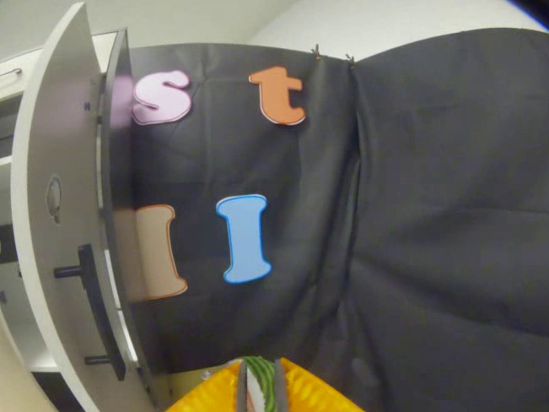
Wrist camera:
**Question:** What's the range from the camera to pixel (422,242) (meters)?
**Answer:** It's 0.671 meters away.

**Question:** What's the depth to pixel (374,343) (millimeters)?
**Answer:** 814 millimeters from the camera.

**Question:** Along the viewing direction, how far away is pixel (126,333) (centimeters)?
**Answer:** 36.3 centimeters or so.

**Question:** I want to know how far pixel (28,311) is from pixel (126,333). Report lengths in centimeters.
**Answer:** About 43.3 centimeters, straight-line.

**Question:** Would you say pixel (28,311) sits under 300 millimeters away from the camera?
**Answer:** No.

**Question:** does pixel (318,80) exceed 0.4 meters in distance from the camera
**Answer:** Yes.

